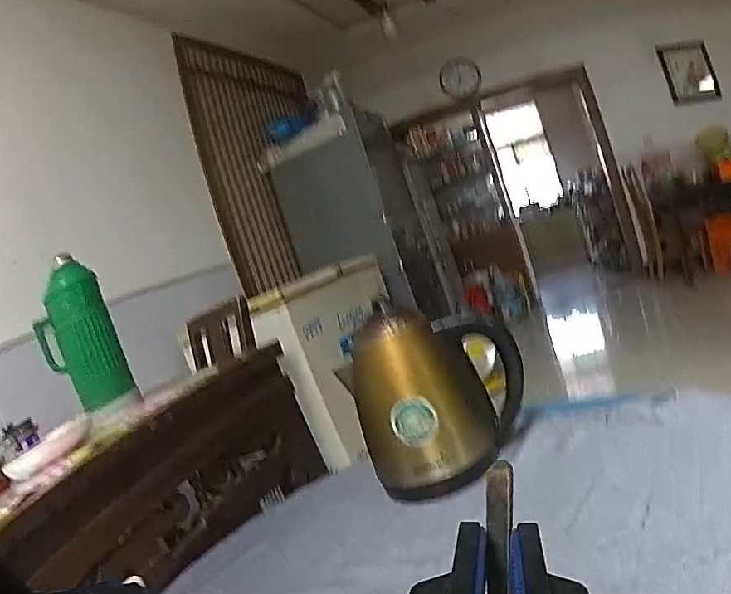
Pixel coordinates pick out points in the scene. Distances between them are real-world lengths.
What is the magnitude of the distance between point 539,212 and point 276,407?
13.790 feet

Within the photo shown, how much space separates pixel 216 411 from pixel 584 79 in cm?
434.0

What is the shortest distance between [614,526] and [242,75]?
11.472 ft

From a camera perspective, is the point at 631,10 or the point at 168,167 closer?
the point at 168,167

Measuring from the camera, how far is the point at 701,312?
2.584m

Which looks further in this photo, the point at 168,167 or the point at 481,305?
the point at 481,305

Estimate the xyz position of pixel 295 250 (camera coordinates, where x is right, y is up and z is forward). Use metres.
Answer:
(-0.440, 0.294, 3.182)

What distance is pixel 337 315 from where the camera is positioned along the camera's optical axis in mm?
2132

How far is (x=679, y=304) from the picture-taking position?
2.908m

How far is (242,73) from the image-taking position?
126.79 inches

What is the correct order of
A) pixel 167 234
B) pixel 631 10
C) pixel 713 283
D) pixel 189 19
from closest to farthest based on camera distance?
pixel 167 234, pixel 189 19, pixel 713 283, pixel 631 10

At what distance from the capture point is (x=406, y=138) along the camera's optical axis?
460.9 centimetres

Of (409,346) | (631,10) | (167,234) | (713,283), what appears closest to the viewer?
(409,346)

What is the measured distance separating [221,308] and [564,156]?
12.621ft

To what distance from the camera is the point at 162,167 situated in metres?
2.339

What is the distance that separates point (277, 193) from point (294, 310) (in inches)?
60.60

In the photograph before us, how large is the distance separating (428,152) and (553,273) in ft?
5.496

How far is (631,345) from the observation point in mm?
2496

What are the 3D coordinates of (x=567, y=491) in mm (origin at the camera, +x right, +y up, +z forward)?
(197, -192, 450)

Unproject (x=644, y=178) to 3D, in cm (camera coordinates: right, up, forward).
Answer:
(229.4, 112.0, 384.9)

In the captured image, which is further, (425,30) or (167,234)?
(425,30)

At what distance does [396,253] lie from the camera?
2.951 meters

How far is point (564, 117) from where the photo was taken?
4258mm
